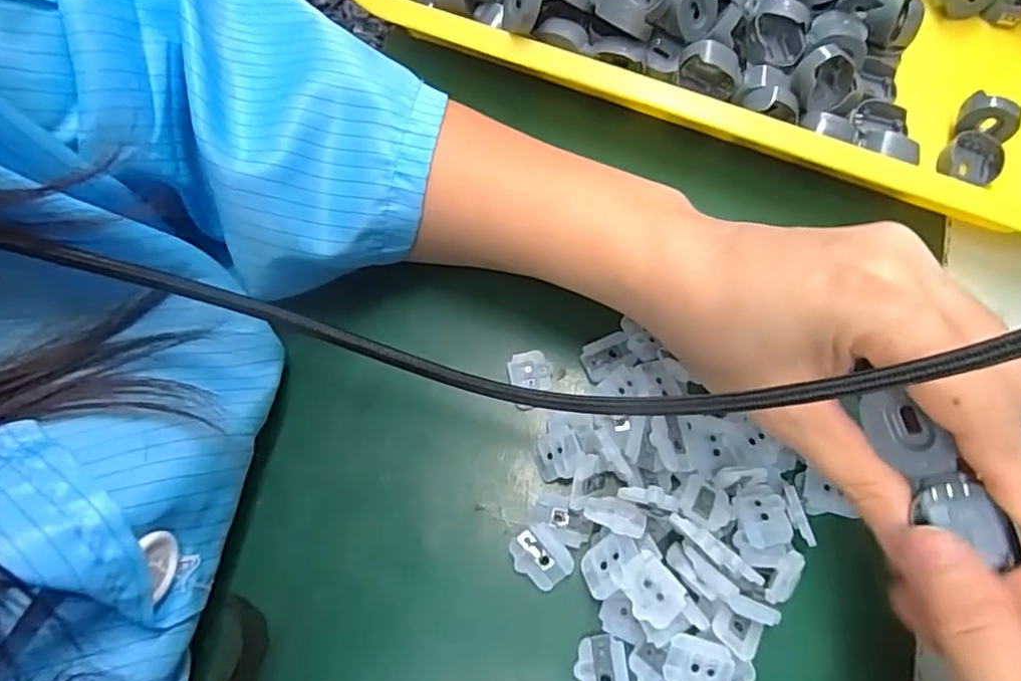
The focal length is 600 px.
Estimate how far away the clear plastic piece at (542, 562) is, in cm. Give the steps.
Edges: (519, 532), (561, 581)
True span ≈ 2.3 cm
Span in the image = √((561 − 519)² + (581 − 532)²) = 65 px
Distance = focal length × true span ÷ span in the image = 600 × 2.3 ÷ 65 = 21.2 cm
